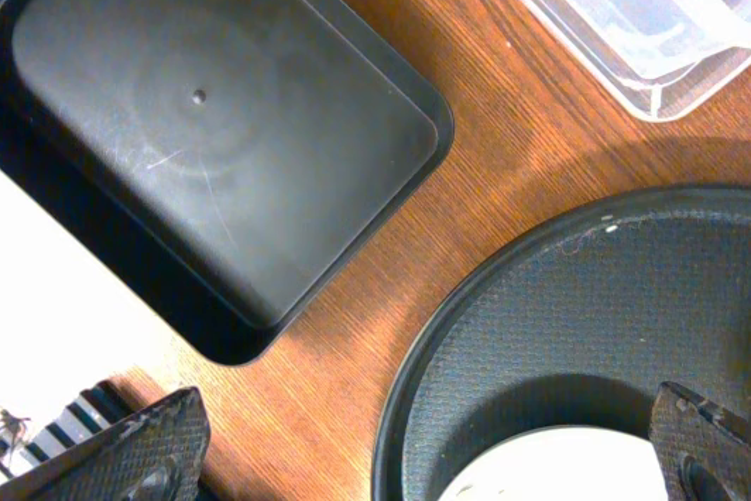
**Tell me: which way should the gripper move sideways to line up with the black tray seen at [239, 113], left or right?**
left

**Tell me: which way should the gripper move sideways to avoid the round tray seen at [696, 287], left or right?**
left

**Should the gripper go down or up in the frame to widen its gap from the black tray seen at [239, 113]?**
down

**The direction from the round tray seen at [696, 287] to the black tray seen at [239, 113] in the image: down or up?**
up

